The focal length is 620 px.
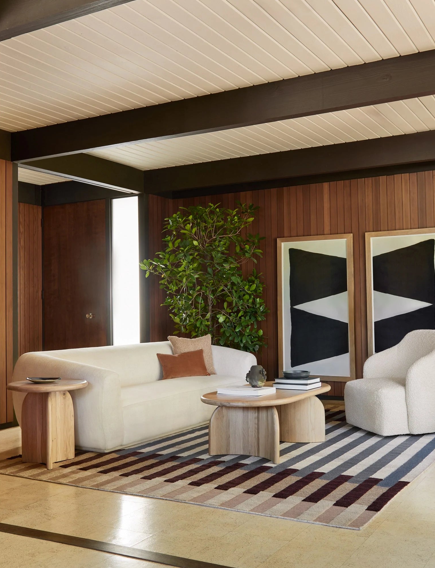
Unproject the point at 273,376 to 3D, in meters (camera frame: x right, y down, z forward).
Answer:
(0.67, 1.11, 7.46)

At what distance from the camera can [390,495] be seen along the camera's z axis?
11.2ft

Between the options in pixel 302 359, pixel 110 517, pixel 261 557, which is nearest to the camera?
pixel 261 557

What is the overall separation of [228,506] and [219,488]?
1.12 feet

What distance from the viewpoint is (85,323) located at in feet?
25.6

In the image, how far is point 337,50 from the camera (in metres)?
3.87

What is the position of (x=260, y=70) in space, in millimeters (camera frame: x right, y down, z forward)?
(288, -1426, 4217)

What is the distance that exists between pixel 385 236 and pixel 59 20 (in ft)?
15.4

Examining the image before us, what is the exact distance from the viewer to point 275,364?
7457mm

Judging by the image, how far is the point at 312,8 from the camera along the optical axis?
3364 mm

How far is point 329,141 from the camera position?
617cm

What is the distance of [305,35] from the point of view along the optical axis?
3.67 meters

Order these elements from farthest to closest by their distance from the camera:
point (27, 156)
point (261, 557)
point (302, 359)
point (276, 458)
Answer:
point (302, 359)
point (27, 156)
point (276, 458)
point (261, 557)

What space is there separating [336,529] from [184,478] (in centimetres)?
122

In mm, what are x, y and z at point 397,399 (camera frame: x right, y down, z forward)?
(1447, 931, 4977)

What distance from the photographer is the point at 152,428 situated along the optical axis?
495 centimetres

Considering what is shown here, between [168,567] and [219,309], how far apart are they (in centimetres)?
506

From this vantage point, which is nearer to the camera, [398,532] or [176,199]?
[398,532]

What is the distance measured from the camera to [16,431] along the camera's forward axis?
5.64 metres

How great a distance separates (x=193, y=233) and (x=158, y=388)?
241 centimetres

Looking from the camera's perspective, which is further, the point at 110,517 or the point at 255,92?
the point at 255,92

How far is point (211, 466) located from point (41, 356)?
1674 millimetres

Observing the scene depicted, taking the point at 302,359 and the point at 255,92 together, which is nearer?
the point at 255,92
